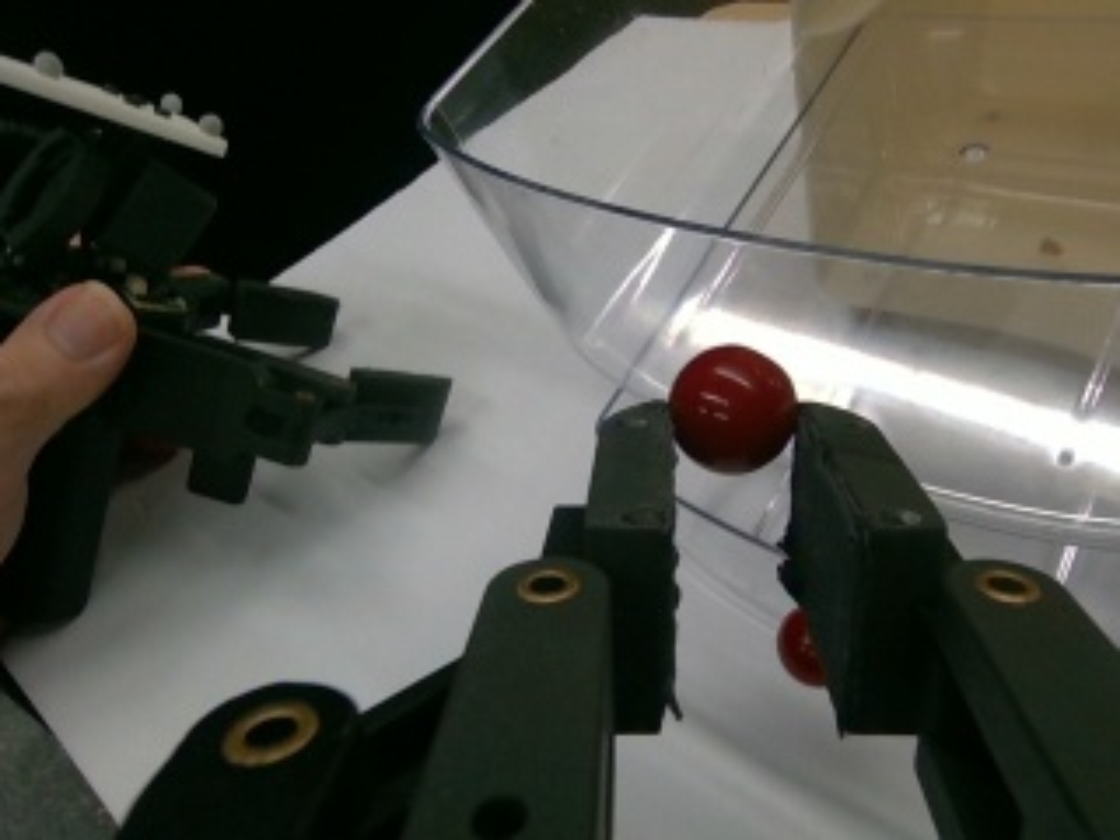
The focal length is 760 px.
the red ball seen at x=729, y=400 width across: 2 cm
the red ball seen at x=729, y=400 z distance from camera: 11 cm
